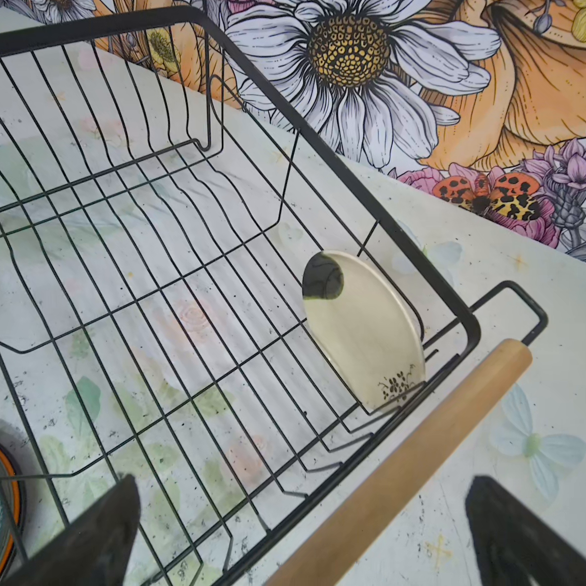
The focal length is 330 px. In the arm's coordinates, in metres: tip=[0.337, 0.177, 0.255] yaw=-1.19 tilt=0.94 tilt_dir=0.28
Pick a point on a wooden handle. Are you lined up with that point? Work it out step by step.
Wooden handle: at (319, 564)
Where the gripper would land if it went straight down: (265, 489)
Error right in the picture ≈ 0.014 m
Error up in the picture ≈ -0.023 m
Picture right, in the arm's axes = (cos(yaw), sin(yaw)) = (cos(-1.19), sin(-1.19)) = (0.372, -0.928)
Picture up, in the arm's axes = (-sin(yaw), cos(yaw)) = (0.928, 0.372)
Move = error right × picture right + error up × picture up = 0.014 × (0.372, -0.928) + (-0.023) × (0.928, 0.372) = (-0.016, -0.022) m
New position = tip + move = (0.337, 0.177) + (-0.016, -0.022) = (0.321, 0.155) m
Distance to move = √((-0.016)² + (-0.022)²) = 0.027 m
Lined up (within 0.02 m)? 0.027 ≥ 0.02, so no
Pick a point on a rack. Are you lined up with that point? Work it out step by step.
Rack: at (126, 217)
Where the gripper would land if it went straight down: (265, 489)
Error right in the picture ≈ -0.181 m
Error up in the picture ≈ 0.278 m
Picture right, in the arm's axes = (cos(yaw), sin(yaw)) = (cos(-1.19), sin(-1.19)) = (0.372, -0.928)
Picture up, in the arm's axes = (-sin(yaw), cos(yaw)) = (0.928, 0.372)
Move = error right × picture right + error up × picture up = -0.181 × (0.372, -0.928) + 0.278 × (0.928, 0.372) = (0.191, 0.271) m
New position = tip + move = (0.337, 0.177) + (0.191, 0.271) = (0.528, 0.448) m
Distance to move = √(0.191² + 0.271²) = 0.332 m
Lined up (within 0.02 m)? 0.332 ≥ 0.02, so no
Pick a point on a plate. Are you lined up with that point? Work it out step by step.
Plate: at (359, 317)
Where the gripper would land if it went straight down: (265, 489)
Error right in the picture ≈ 0.075 m
Error up in the picture ≈ 0.129 m
Picture right, in the arm's axes = (cos(yaw), sin(yaw)) = (cos(-1.19), sin(-1.19)) = (0.372, -0.928)
Picture up, in the arm's axes = (-sin(yaw), cos(yaw)) = (0.928, 0.372)
Move = error right × picture right + error up × picture up = 0.075 × (0.372, -0.928) + 0.129 × (0.928, 0.372) = (0.148, -0.022) m
New position = tip + move = (0.337, 0.177) + (0.148, -0.022) = (0.485, 0.155) m
Distance to move = √(0.148² + (-0.022)²) = 0.150 m
Lined up (within 0.02 m)? 0.150 ≥ 0.02, so no
